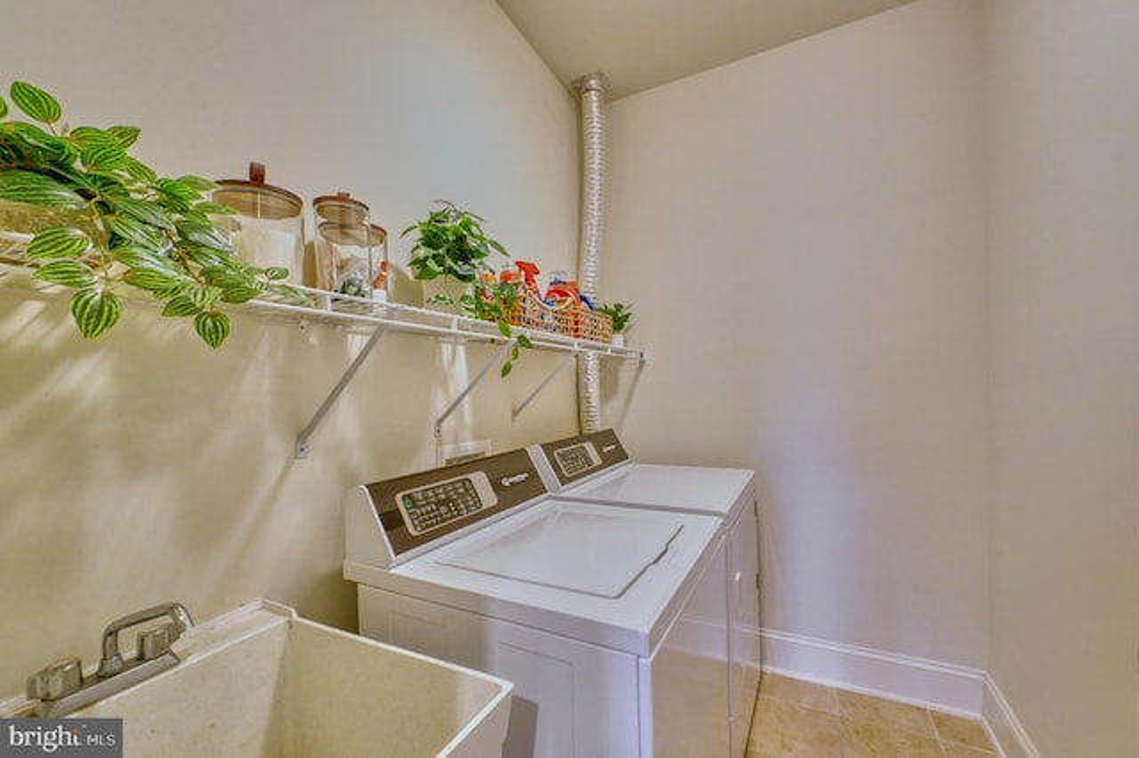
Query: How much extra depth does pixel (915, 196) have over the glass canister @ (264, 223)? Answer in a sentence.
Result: Pixel (915, 196) is farther by 833 millimetres.
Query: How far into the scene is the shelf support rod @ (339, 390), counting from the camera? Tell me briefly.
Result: Roughly 1090 millimetres from the viewpoint.
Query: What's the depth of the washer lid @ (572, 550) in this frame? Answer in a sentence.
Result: The washer lid @ (572, 550) sits about 1116 millimetres away.
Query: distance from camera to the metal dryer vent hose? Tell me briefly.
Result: About 2152 millimetres from the camera.
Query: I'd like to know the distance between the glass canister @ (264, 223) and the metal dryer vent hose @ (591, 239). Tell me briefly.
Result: Roughly 1375 millimetres in a straight line.
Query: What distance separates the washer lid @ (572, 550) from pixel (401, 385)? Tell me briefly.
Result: Best guess: 575 millimetres.
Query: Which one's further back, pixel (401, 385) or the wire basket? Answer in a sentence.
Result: That's the wire basket.
